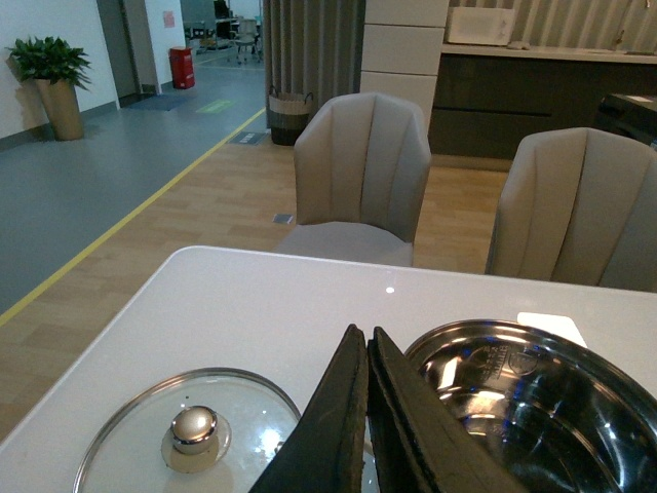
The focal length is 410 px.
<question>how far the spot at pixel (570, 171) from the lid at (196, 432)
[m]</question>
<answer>Roughly 1.098 metres.</answer>
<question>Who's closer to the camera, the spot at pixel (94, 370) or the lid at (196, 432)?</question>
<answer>The lid at (196, 432).</answer>
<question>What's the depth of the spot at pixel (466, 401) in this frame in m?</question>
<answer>Roughly 0.428 metres.</answer>
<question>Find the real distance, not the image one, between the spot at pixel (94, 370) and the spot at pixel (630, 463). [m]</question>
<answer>Roughly 0.614 metres.</answer>
